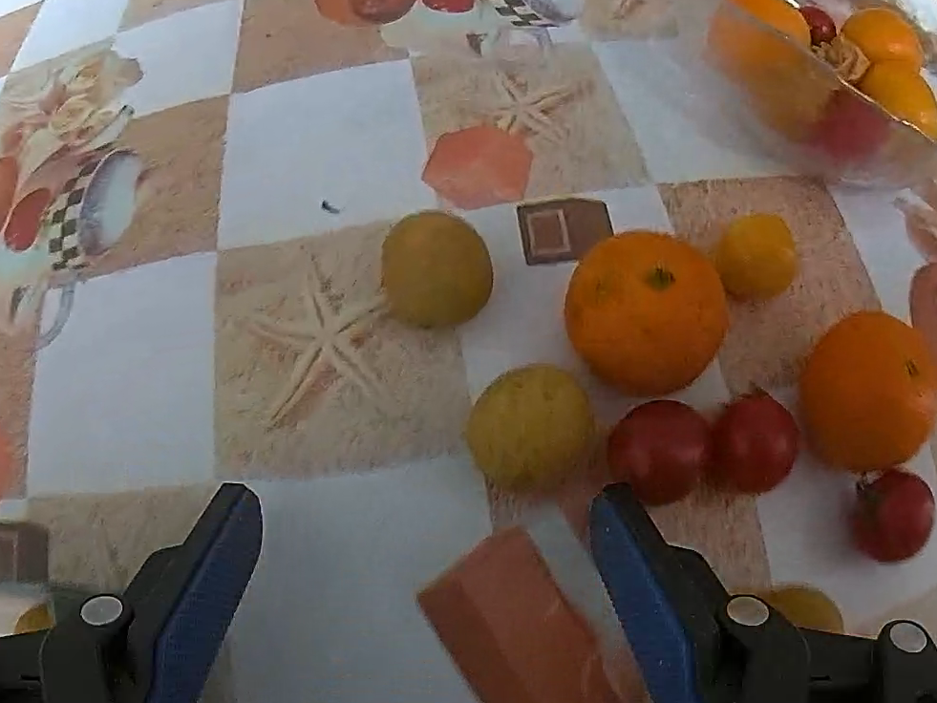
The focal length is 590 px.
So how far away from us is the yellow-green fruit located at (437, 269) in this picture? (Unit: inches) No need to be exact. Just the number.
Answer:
5
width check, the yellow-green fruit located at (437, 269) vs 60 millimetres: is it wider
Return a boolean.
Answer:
false
